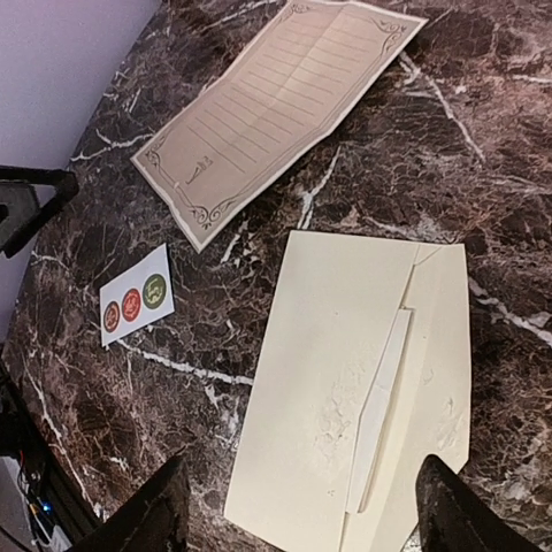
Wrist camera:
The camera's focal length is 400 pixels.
Query: Distance of the envelope from the gripper fingertips? Roughly is fine.
Result: approx. 146 mm
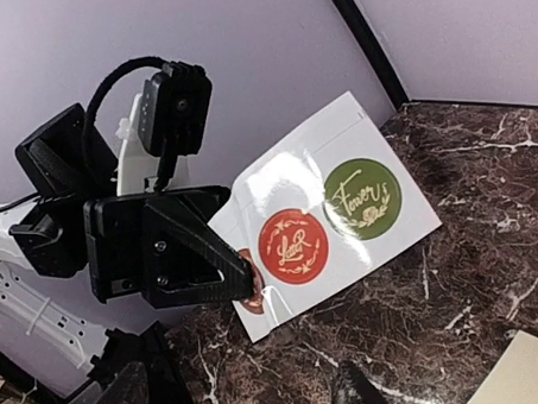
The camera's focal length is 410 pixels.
Query: Distance of the green sticker at pixel (361, 196) from the gripper fingertips? Roughly is fine.
Result: approx. 90 mm
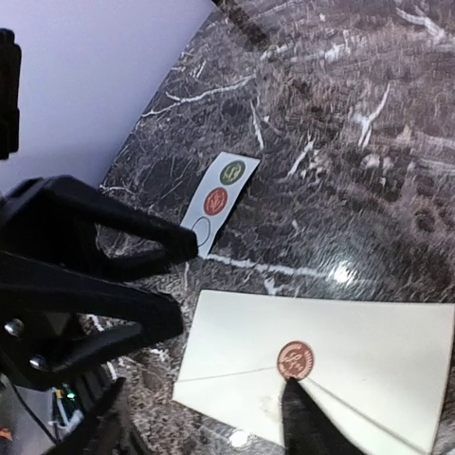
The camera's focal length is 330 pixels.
Query: Distance of the round red seal from the gripper fingertips? Roughly is fine.
Result: approx. 143 mm
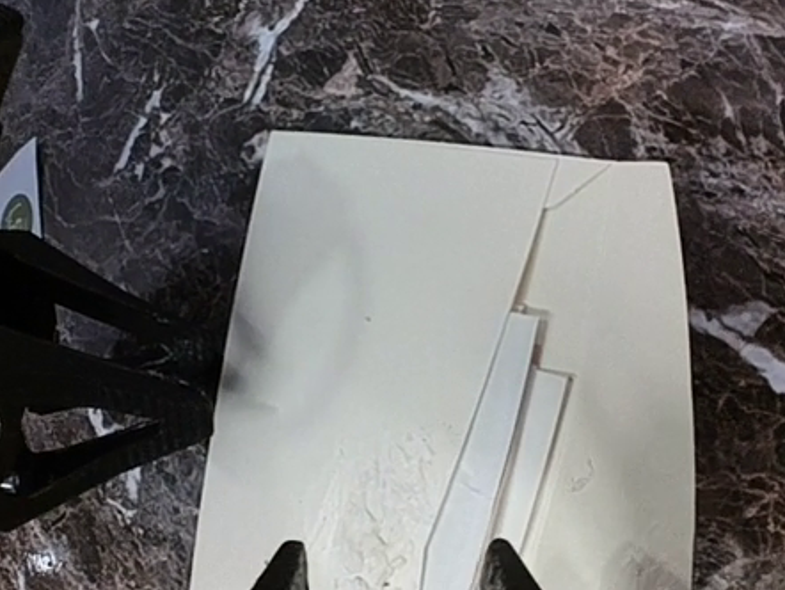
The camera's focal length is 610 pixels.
Query: Distance of the white letter at pixel (489, 450) from the gripper fingertips? Roughly is fine.
Result: approx. 63 mm
